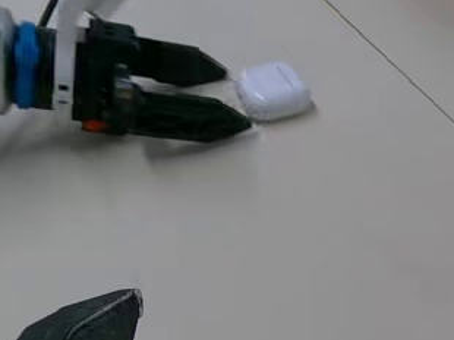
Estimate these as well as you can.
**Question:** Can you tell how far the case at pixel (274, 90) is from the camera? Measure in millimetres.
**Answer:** 391 millimetres

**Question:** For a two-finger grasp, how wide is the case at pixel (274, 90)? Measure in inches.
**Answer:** 1.8 inches

